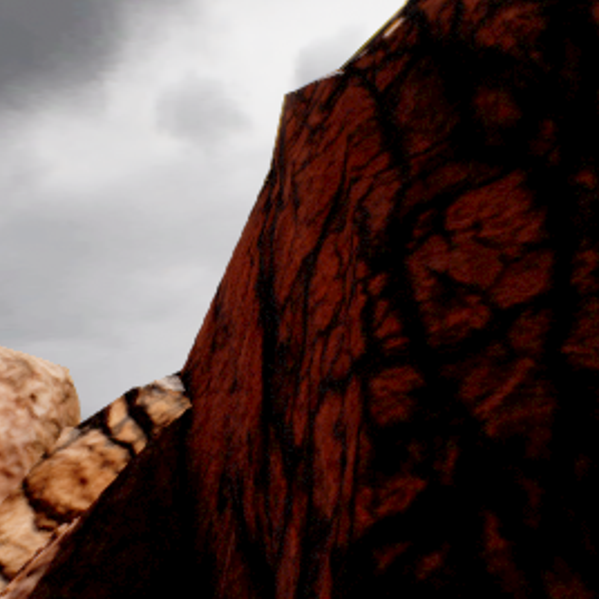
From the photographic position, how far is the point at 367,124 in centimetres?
893

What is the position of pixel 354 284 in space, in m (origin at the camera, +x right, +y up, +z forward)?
(0.50, 0.12, 7.12)

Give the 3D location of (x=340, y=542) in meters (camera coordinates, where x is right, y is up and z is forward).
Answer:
(0.31, -1.95, 5.67)

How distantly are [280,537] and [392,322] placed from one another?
9.47 ft

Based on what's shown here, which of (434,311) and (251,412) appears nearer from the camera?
(434,311)

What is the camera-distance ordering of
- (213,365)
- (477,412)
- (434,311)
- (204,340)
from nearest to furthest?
(477,412) < (434,311) < (213,365) < (204,340)

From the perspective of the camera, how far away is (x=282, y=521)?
7729 millimetres

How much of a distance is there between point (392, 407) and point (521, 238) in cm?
193

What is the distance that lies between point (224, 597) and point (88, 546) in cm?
301

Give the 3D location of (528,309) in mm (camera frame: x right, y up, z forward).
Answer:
(1765, -104, 5895)

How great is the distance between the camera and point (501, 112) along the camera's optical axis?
7380 mm

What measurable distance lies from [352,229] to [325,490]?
9.02 feet

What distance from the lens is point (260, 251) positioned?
11.3 meters

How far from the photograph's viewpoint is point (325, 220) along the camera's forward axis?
8.79 m

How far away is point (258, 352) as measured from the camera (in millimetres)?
10304

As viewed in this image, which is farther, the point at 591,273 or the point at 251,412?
the point at 251,412

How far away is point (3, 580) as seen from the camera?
31.7 m

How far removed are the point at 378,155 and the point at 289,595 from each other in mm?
4818

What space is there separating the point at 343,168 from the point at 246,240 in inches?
167

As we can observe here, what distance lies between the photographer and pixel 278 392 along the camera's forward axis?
894cm

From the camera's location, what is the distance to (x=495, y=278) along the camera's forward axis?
6.24m

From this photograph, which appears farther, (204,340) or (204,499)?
(204,340)

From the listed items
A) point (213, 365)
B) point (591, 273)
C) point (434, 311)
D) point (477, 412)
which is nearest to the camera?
point (477, 412)
